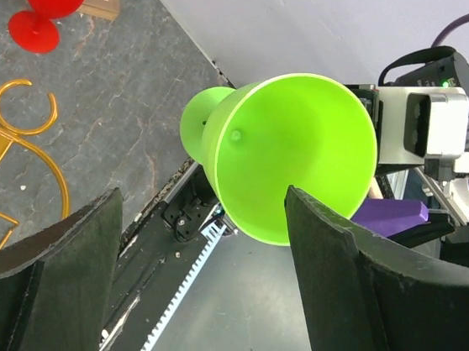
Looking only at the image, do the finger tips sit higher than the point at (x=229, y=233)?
Yes.

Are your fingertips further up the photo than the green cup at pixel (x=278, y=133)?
No.

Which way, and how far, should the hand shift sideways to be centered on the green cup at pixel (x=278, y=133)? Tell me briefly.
Just about 4.5 cm right.

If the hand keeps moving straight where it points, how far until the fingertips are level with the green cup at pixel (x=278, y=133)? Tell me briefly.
Looks like 7.1 cm.

